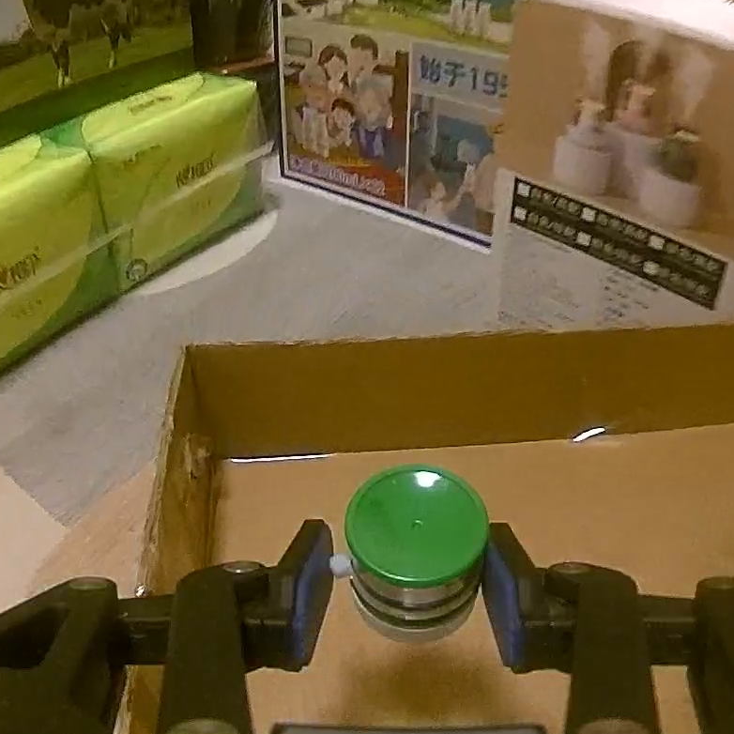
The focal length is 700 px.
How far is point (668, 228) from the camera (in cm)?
27.8
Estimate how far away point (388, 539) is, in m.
0.136
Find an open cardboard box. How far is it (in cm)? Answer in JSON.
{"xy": [617, 354], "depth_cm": 27.7}
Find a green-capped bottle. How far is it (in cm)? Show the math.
Position in the image: (417, 537)
Opposite edges: (416, 465), (416, 638)
Span in pixels = 638 − 465 = 173 px
Real span ≈ 3.7 cm
Distance = focal length × real span / span in pixels = 700 × 3.7 / 173 = 15.0 cm
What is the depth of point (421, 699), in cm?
21.3
